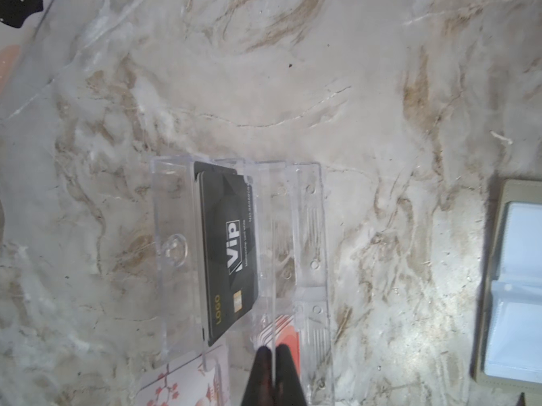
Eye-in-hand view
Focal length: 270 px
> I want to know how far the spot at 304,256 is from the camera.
I'd estimate 23.7 centimeters.
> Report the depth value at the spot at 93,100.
25.2 centimeters, roughly.
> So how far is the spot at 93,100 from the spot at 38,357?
I'd say 23.5 centimeters.
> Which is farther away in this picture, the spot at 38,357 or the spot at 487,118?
The spot at 38,357 is the farther one.
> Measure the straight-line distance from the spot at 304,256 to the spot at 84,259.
Best guess: 20.5 centimeters.
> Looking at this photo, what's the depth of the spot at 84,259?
Its depth is about 25.5 centimeters.
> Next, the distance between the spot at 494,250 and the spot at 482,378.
Around 10.1 centimeters, point to point.
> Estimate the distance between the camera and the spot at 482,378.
About 22.5 centimeters.
